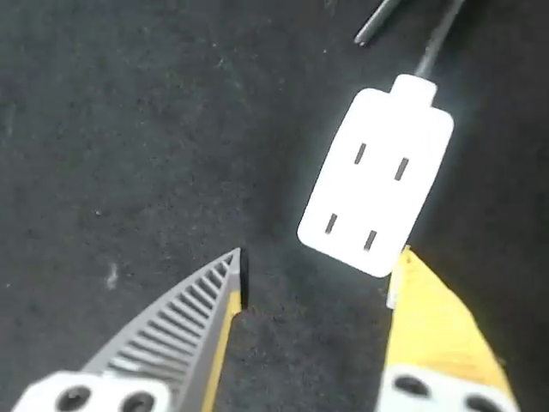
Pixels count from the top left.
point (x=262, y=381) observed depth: 5.8 in.
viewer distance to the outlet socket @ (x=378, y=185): 4.4 in.
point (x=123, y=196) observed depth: 5.9 in.
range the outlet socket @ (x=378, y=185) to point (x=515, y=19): 2.6 in.
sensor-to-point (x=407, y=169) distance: 4.4 in.
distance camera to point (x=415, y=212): 4.4 in.
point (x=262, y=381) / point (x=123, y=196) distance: 3.5 in.
